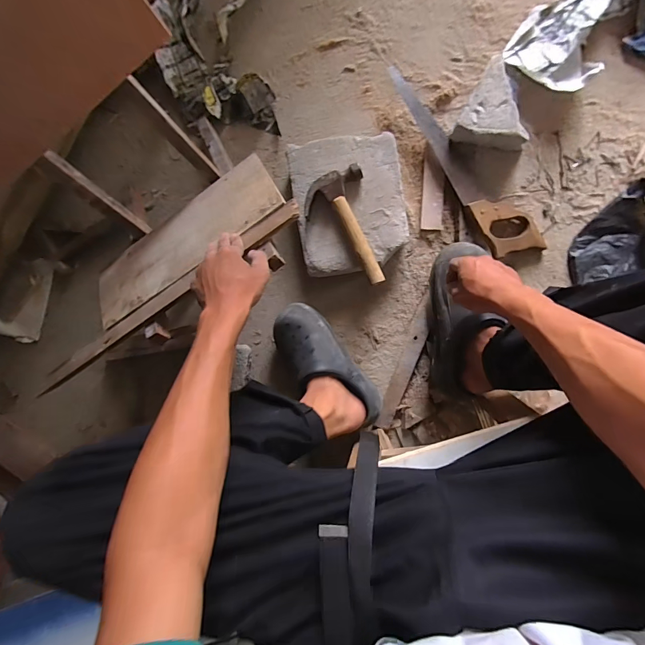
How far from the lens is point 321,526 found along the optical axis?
13.94 inches

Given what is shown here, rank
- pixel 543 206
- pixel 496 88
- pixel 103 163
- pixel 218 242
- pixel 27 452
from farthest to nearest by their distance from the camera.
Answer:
pixel 27 452, pixel 103 163, pixel 543 206, pixel 496 88, pixel 218 242

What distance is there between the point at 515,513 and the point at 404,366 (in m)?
0.39

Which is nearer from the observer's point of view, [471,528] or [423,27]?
[471,528]

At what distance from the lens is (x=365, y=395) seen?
2.149ft

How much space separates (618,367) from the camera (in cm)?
27.6

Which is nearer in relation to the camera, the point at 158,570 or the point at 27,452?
the point at 158,570

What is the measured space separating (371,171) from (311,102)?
22.7cm

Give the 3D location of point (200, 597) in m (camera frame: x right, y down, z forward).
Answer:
(-0.089, 0.199, 0.259)

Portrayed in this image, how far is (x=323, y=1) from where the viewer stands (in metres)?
0.72

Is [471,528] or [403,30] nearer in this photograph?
[471,528]

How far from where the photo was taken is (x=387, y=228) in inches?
25.72

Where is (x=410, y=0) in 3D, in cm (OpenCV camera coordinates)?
(17.0, -62.5, 69.1)

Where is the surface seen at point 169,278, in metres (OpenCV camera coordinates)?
(-0.244, -0.071, 0.568)

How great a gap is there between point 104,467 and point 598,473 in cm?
45.6

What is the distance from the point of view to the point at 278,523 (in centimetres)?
34.9

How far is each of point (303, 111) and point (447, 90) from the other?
0.28 metres

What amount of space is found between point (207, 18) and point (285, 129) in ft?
1.02

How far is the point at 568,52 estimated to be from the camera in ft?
2.00

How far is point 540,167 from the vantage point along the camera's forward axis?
667 mm

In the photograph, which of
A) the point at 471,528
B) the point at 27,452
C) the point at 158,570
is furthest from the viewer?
the point at 27,452

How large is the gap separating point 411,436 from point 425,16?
82.1 centimetres

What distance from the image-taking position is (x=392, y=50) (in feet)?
2.29
